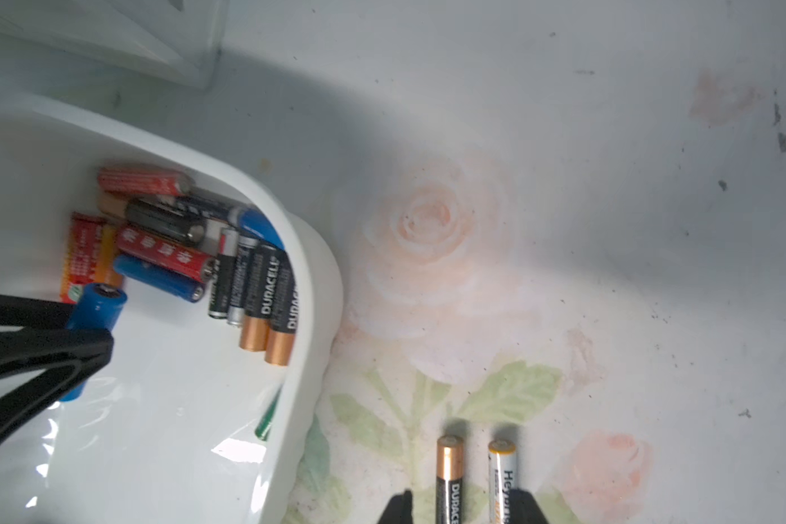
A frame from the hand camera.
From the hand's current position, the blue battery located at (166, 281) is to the left.
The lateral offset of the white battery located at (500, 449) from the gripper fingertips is 2.5 centimeters to the right.
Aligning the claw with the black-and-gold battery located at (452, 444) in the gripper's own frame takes 0.1 centimeters to the right and 6.1 centimeters down.
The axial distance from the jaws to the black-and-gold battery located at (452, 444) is 7.4 centimeters.
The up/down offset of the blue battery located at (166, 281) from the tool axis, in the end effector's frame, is 0.6 centimeters up.
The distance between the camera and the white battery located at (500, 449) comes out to 18.7 centimeters.
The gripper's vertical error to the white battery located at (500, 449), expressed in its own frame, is 6.2 centimeters down.
